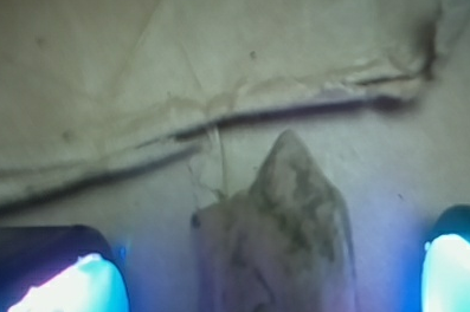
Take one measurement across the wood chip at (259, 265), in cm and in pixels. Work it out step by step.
Real span ≈ 2.4 cm
Opposite edges: (198, 270), (354, 258)
Span in pixels = √((354 − 198)² + (270 − 258)²) = 156 px
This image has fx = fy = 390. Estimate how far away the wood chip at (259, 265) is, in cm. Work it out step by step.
Distance = focal length × real span / span in pixels = 390 × 2.4 / 156 = 6.0 cm
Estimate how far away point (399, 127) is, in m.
0.064
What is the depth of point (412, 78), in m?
0.064
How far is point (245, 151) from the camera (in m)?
0.064
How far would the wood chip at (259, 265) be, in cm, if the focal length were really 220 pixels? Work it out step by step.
Distance = focal length × real span / span in pixels = 220 × 2.4 / 156 = 3.4 cm
